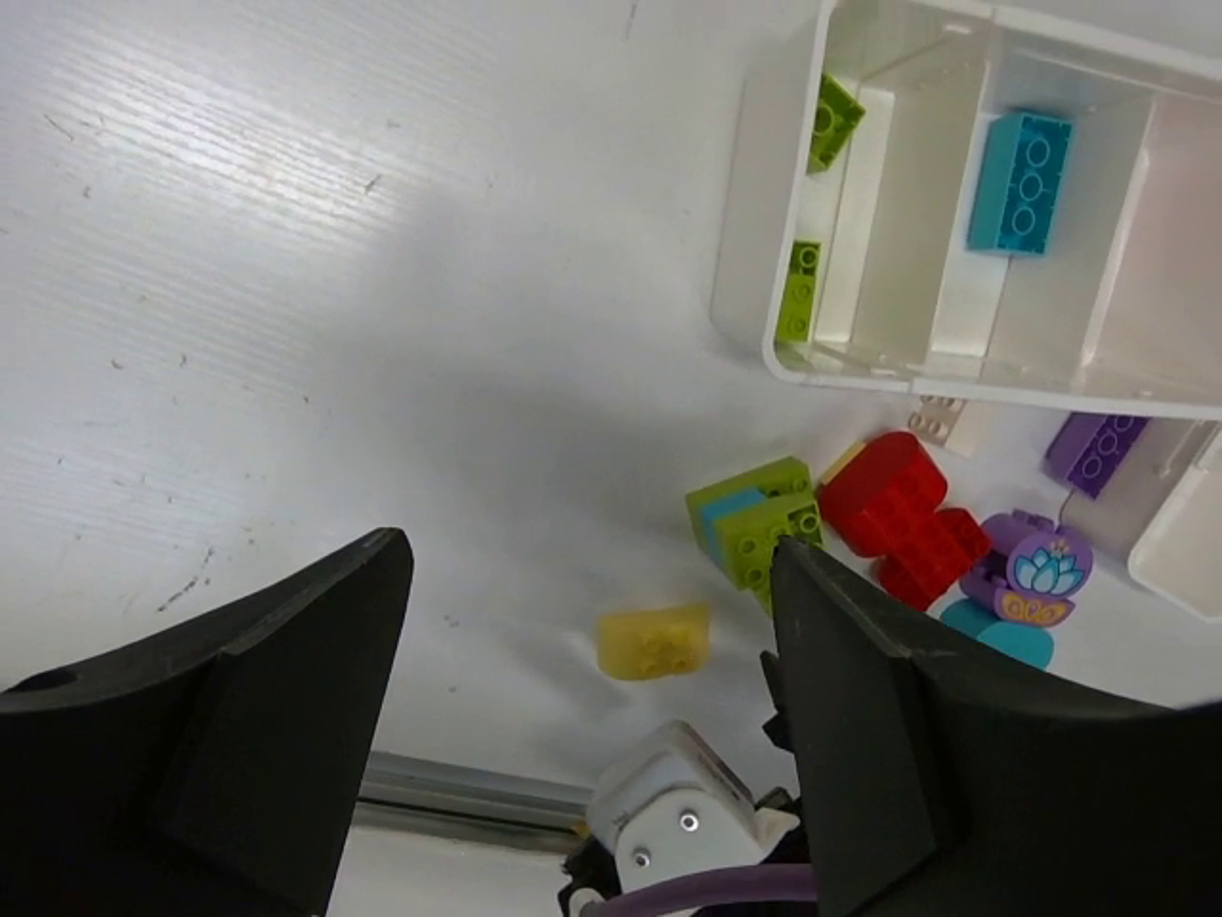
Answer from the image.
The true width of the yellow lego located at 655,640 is 3.6 centimetres.
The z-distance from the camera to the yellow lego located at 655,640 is 39.6 centimetres.
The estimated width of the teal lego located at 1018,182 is 3.9 centimetres.
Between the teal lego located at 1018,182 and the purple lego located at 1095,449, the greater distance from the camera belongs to the purple lego.
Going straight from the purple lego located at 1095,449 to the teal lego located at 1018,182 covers 16.9 centimetres.
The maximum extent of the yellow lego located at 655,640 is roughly 6.1 centimetres.
